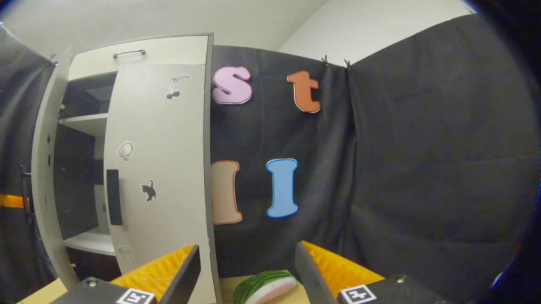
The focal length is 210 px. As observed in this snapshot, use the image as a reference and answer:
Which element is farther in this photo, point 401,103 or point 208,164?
point 401,103

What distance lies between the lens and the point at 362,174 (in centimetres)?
107.4

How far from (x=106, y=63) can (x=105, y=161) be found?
0.38 metres

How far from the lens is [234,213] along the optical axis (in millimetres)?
868

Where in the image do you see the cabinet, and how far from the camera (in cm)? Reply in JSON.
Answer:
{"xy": [131, 53], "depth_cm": 45.7}

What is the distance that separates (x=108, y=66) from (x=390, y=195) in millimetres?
1351

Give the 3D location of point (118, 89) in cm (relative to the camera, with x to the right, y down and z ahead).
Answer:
(-42.3, -21.6, 42.3)

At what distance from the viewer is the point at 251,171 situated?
0.91 meters

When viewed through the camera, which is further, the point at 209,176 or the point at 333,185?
the point at 333,185

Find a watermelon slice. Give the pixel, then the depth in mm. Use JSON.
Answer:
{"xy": [265, 291], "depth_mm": 592}

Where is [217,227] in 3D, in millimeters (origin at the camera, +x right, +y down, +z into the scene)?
(-240, 398, 837)

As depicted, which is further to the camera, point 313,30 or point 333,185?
point 313,30

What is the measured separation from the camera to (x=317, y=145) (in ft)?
3.49

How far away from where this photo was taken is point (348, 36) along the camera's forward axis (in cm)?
131.3

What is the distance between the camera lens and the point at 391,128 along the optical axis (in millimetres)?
923

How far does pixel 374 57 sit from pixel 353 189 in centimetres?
93.5

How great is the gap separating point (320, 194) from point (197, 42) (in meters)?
0.96

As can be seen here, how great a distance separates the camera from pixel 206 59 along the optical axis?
53.4cm

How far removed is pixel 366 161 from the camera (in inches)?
41.64
